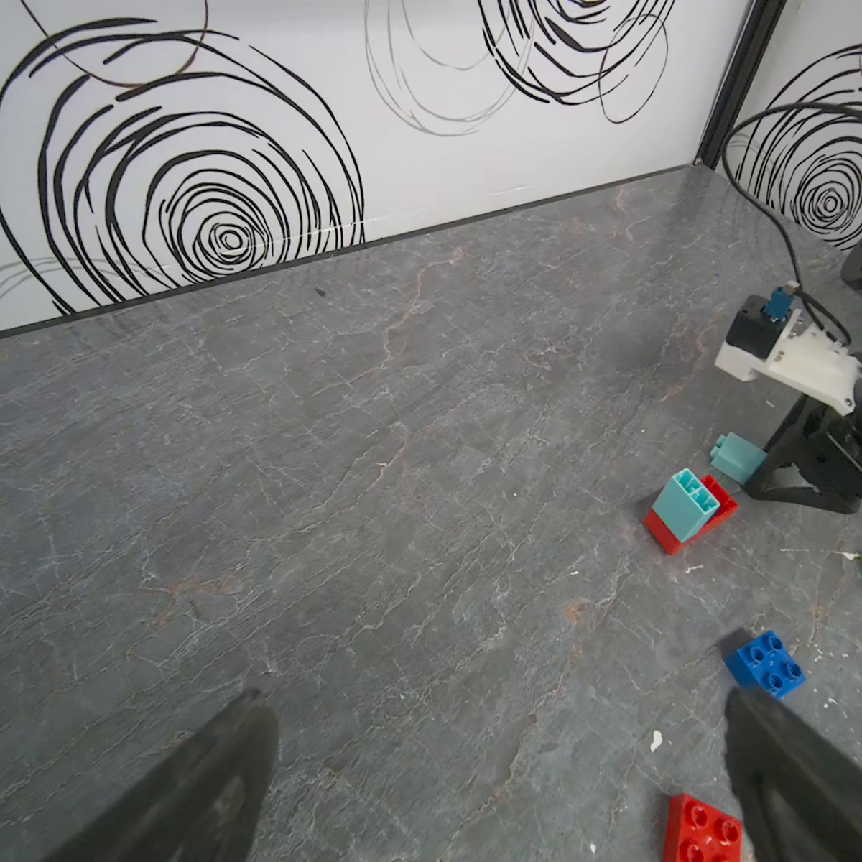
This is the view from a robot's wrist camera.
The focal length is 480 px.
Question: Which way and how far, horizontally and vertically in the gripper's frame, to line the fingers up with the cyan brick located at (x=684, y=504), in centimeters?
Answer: Right 12.5 cm / down 9.8 cm.

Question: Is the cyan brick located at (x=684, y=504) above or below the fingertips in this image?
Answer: Above.

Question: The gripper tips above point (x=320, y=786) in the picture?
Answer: Yes.

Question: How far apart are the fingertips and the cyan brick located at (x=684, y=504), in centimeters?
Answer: 26.2 cm.

